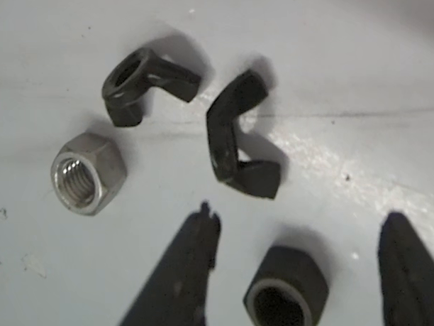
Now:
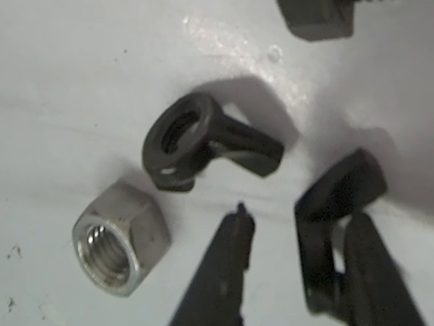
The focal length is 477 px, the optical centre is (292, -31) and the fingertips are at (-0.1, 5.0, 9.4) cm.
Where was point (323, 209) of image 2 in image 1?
[223, 108]
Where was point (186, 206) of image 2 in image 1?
[136, 140]
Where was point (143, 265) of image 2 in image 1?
[106, 188]
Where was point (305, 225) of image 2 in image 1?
[215, 126]
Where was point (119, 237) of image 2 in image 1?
[88, 166]
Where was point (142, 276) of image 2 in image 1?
[105, 200]
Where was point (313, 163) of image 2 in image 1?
[219, 85]
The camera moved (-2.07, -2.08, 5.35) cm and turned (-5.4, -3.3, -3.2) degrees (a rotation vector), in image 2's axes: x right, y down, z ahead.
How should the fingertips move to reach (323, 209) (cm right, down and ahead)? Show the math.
In image 1: (223, 108)
Lens distortion: small
Without the rotation = (223, 108) rotated by (5.4, 3.3, 3.2) degrees = (246, 56)
Shift in y = 56 - 209 = -153 px
Pixels from centre = 56 - (-31) = 87 px
Depth = (focal length * move down - pixels from centre * move ahead) / shift = (477 * (-2.08) - 87 * 5.35) / (-153) = (-992.16 - 465.45) / (-153) = -1457.61 / (-153) = 9.5 cm
Right of the camera: about 0.6 cm
Down from the camera: about 4.5 cm
From the fingertips = (right, down, depth) - fingertips = (0.6, 4.5, 9.5) - (-0.1, 5.0, 9.4) = (0.7, -0.5, 0.1) cm
Is that point where the fingertips would close? yes
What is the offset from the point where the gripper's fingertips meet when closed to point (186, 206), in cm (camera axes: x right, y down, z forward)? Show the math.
In image 1: (136, 140)
Lens distortion: small
Without the rotation = (136, 140) rotated by (5.4, 3.3, 3.2) degrees = (162, 81)
Shift in y = 81 - 206 = -125 px
Pixels from centre = 81 - (-31) = 112 px
Depth = (focal length * move down - pixels from centre * move ahead) / shift = (477 * (-2.08) - 112 * 5.35) / (-125) = (-992.16 - 599.2) / (-125) = -1591.36 / (-125) = 12.7 cm
Right of the camera: about -2.8 cm
Down from the camera: about 5.9 cm
From the fingertips = (right, down, depth) - fingertips = (-2.8, 5.9, 12.7) - (-0.1, 5.0, 9.4) = (-2.7, 0.9, 3.3) cm
Is that point where the fingertips would close? no
